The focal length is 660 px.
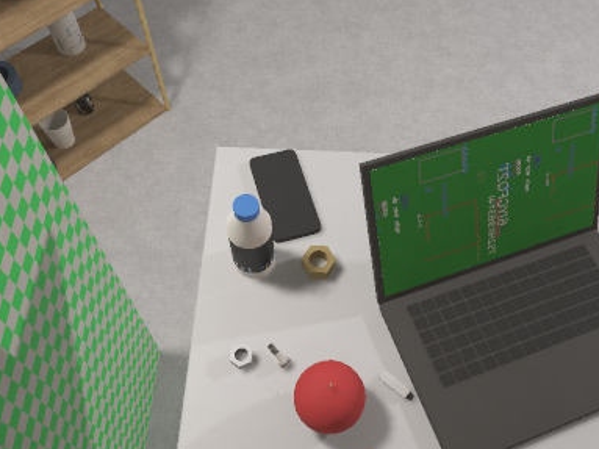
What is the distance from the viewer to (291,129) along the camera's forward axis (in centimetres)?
215.0

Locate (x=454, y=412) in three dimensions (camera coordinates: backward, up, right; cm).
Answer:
(-75.6, -21.9, 18.0)

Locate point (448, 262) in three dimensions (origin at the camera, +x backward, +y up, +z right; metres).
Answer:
(-0.824, -0.047, 0.188)

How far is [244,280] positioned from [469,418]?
326mm

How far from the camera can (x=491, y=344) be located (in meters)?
0.795

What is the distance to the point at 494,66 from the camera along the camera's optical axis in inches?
89.98

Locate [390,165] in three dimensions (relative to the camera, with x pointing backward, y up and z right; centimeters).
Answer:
(-72.7, 6.6, 10.0)

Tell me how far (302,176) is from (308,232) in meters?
0.091

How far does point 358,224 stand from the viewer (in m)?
0.898

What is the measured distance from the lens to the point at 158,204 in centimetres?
201.1

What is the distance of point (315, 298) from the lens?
84.4 cm

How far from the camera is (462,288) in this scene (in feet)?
2.735

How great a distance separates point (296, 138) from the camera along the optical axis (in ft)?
6.992

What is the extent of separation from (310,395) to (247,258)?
0.189 metres

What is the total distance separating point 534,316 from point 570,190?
0.169m

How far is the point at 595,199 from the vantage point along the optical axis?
84.8 cm

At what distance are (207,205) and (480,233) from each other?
1293 millimetres
